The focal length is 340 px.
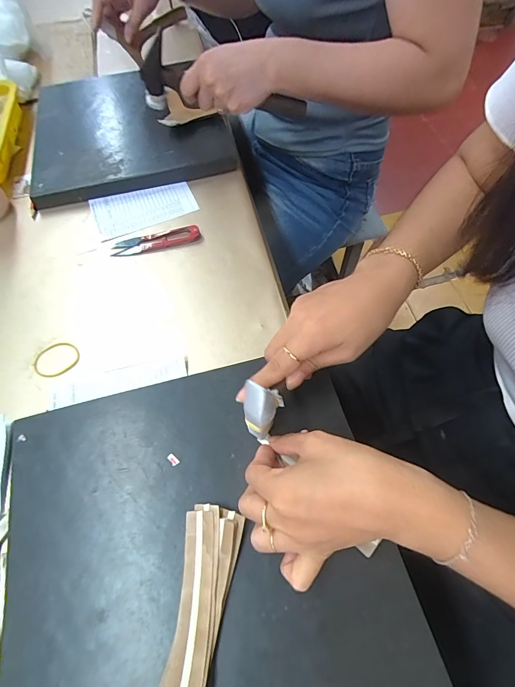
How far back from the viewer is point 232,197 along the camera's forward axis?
492 mm

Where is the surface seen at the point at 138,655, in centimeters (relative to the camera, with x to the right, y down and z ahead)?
(-8.5, 22.4, 24.1)

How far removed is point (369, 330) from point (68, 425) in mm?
286

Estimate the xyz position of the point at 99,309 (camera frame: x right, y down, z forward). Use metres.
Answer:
(-0.191, -0.041, 0.405)

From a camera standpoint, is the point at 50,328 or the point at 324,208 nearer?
the point at 50,328

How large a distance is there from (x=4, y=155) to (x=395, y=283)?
1.952 ft

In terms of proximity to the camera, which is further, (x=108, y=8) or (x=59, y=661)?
(x=108, y=8)

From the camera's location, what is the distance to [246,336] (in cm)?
37.9

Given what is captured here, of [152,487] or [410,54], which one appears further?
[410,54]

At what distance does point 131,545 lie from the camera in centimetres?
27.1

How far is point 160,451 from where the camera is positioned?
0.30 m

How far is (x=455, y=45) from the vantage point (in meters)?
0.38

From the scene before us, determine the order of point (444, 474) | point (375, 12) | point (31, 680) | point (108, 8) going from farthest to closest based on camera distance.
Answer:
point (108, 8) > point (375, 12) > point (444, 474) > point (31, 680)

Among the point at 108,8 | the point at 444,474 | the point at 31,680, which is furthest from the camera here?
the point at 108,8

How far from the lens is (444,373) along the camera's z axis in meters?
0.38

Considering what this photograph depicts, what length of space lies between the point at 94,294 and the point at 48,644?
0.33 metres

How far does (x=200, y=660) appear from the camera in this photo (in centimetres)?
22.8

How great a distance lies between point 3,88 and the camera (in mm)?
563

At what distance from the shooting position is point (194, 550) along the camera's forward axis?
0.859 ft

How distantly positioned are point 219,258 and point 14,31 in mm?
688

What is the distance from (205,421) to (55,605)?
0.567ft

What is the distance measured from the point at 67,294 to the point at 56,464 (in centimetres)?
21.1

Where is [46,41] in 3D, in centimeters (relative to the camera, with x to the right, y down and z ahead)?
(-42.5, -60.8, 67.5)
